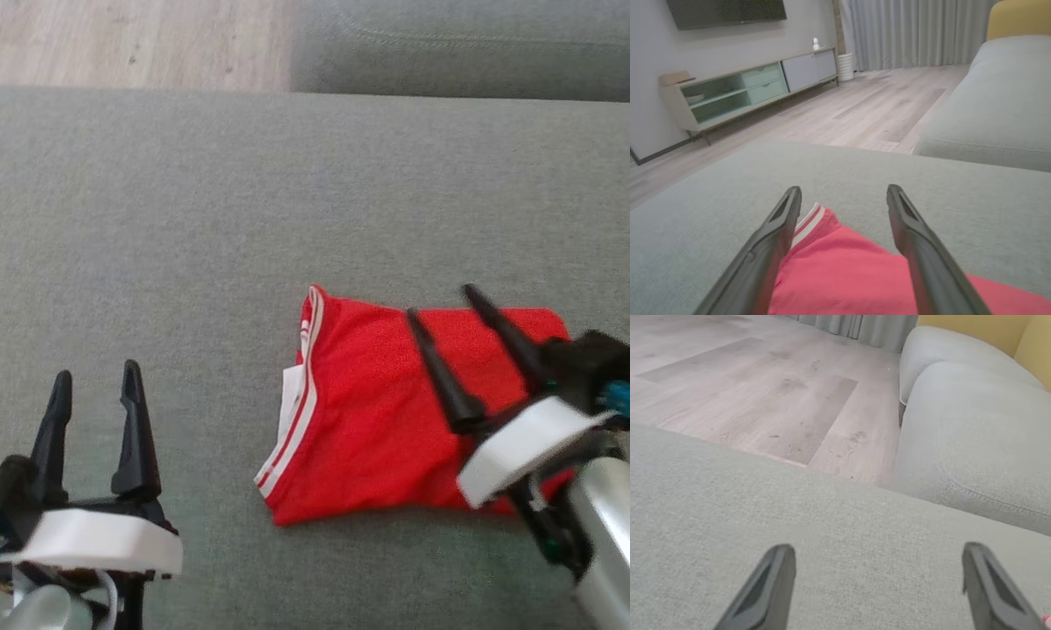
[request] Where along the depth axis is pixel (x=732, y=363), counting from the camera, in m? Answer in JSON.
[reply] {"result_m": 2.09}
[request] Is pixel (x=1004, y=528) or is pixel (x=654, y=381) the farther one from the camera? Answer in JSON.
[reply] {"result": "pixel (x=654, y=381)"}
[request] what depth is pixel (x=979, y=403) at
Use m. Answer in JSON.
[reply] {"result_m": 0.98}
